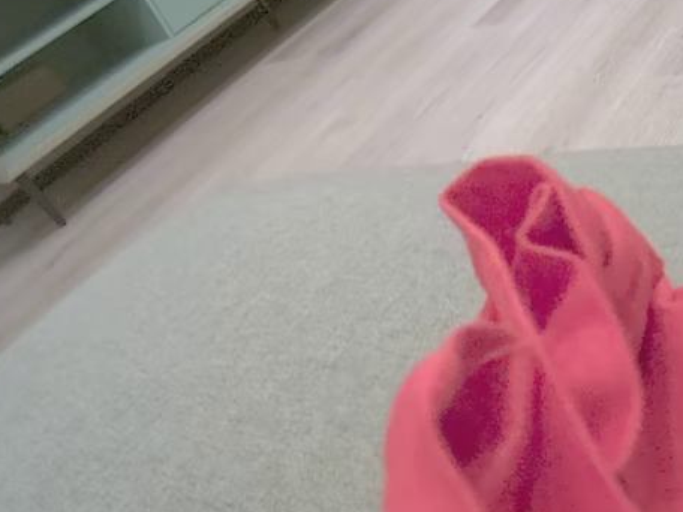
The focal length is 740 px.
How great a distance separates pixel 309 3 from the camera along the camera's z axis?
258.4cm

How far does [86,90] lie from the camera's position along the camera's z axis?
2.06 m

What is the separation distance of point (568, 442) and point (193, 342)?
0.945 ft

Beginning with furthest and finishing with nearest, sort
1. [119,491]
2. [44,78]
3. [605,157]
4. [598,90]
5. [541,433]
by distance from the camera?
[44,78]
[598,90]
[605,157]
[119,491]
[541,433]

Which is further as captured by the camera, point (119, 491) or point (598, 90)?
point (598, 90)

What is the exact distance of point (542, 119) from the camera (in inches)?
47.77

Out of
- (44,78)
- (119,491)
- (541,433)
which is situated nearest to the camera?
(541,433)

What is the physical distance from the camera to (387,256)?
1.082 feet

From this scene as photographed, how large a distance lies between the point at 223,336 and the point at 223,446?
8.0 cm

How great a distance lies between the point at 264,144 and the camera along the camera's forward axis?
173.7 cm

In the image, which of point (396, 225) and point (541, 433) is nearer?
point (541, 433)

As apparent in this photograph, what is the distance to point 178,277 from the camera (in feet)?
1.42

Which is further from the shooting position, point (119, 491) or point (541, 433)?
point (119, 491)

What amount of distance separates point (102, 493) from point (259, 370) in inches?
2.81

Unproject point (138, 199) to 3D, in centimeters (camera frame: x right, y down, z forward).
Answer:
(-44.5, -11.7, 185.6)

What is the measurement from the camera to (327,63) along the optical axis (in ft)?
6.52

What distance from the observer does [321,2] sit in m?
2.51

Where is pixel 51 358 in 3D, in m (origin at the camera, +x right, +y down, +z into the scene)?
(-0.150, 0.056, 0.428)

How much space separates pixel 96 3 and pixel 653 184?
6.248 ft

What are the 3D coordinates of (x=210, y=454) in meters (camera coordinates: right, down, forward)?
(-0.046, 0.070, 0.268)

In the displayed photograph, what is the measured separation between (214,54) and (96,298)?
2225 mm

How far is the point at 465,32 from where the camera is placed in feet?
5.60

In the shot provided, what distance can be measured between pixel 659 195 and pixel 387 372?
0.415 ft
